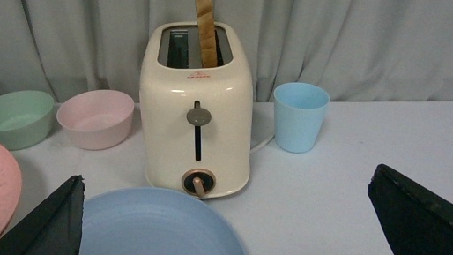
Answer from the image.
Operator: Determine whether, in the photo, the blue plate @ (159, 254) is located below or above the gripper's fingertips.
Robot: The blue plate @ (159, 254) appears below the gripper's fingertips in the photo.
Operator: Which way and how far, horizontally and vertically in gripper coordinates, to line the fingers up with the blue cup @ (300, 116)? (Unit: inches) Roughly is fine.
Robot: Move 6 in right and 7 in down.
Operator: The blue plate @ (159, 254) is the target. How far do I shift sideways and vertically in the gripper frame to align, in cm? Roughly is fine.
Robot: You'd move 4 cm left and 25 cm down.
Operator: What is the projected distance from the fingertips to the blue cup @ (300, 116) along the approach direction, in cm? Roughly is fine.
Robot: 32 cm along the approach axis.
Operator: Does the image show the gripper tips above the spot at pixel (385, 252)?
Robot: Yes.
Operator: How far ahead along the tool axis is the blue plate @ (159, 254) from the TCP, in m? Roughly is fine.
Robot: That'd be 0.16 m.
